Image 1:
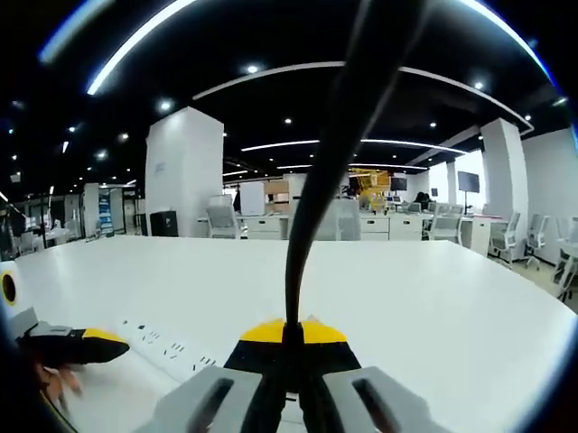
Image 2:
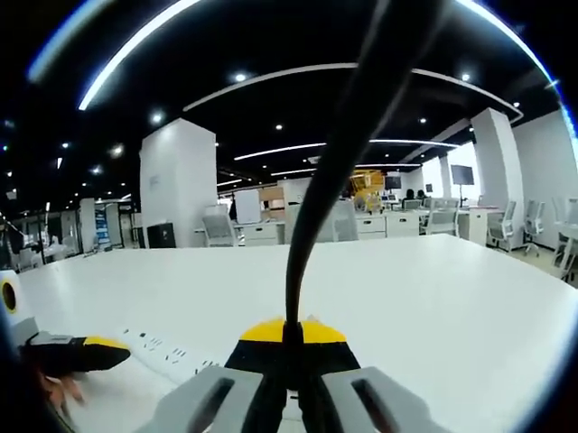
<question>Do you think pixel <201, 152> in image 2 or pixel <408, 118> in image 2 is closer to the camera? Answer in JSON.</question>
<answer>{"estimate": "pixel <201, 152> in image 2"}</answer>
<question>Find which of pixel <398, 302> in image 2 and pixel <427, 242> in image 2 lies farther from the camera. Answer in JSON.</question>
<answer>{"estimate": "pixel <427, 242> in image 2"}</answer>
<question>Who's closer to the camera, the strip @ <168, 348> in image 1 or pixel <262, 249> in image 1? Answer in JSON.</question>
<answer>{"estimate": "strip @ <168, 348> in image 1"}</answer>
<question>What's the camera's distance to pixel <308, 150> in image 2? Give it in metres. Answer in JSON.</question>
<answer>{"estimate_m": 4.89}</answer>
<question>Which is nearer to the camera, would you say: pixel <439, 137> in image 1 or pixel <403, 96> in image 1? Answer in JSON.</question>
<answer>{"estimate": "pixel <403, 96> in image 1"}</answer>
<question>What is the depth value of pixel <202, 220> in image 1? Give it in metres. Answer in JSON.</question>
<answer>{"estimate_m": 2.43}</answer>
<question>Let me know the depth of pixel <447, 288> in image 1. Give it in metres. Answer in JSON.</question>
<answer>{"estimate_m": 0.24}</answer>
